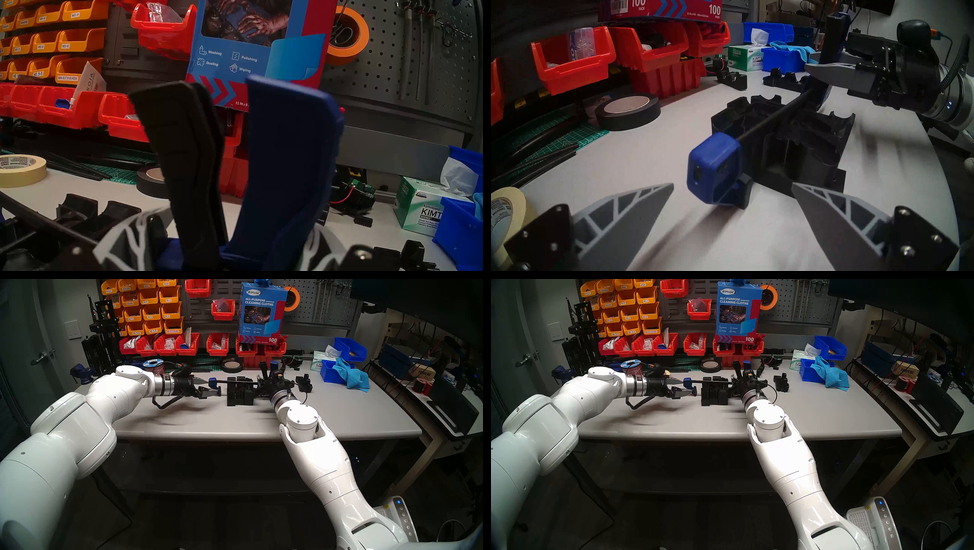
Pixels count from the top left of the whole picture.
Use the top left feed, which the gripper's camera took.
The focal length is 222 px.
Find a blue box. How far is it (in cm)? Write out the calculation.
Position in the image: (262, 12)
Edge pixels: (197, 13), (329, 39)
Apparent span = √((329 - 197)² + (39 - 13)²) = 135 px
Physical span ≈ 17.6 cm
Depth = focal length × physical span / apparent span = 222 × 17.6 / 135 = 28.9 cm
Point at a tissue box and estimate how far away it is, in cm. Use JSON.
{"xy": [424, 211], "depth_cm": 32.1}
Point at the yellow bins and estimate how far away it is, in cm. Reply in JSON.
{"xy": [53, 35], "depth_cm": 51.6}
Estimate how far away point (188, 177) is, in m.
0.09
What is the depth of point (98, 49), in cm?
52.3
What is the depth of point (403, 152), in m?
0.42
